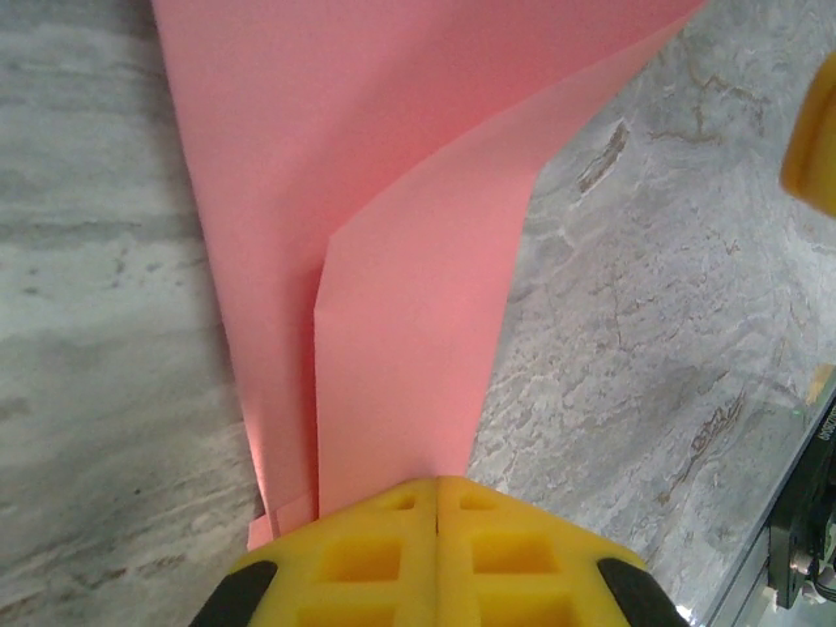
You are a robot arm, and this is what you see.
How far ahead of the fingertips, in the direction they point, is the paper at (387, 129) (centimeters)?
0.6
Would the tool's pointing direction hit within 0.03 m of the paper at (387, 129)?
no
